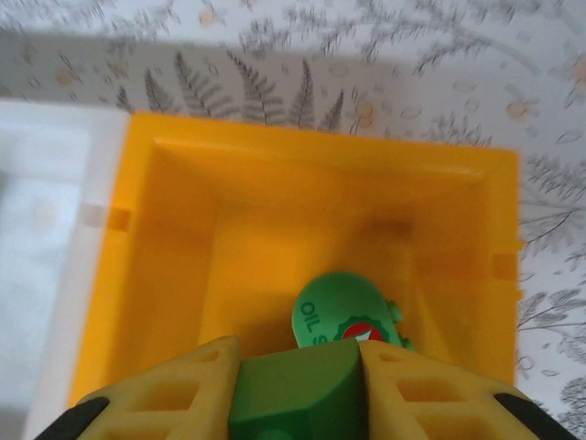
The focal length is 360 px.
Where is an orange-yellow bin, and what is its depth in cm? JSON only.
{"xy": [231, 213], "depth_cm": 18.2}
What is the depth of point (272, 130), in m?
0.110
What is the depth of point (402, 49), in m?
0.195
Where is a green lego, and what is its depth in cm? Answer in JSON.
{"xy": [306, 393], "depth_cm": 7.1}
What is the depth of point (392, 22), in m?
0.198
